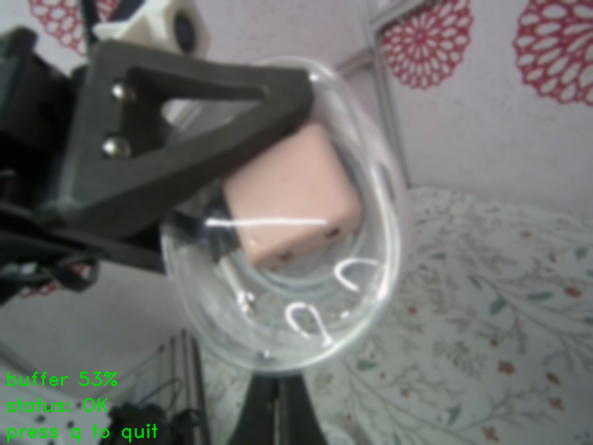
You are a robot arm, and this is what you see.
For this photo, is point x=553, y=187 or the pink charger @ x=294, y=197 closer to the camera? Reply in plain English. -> Going with the pink charger @ x=294, y=197.
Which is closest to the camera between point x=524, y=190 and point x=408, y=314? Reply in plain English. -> Point x=408, y=314, I think.
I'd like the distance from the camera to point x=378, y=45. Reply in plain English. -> That's 0.641 m.
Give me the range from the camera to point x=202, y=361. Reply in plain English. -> I'd estimate 0.520 m.
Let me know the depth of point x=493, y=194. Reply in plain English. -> I'd estimate 0.616 m.
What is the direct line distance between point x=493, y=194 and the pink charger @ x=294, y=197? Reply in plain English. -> roughly 0.707 m
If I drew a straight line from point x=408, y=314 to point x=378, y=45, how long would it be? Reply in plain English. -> About 0.597 m, straight-line.
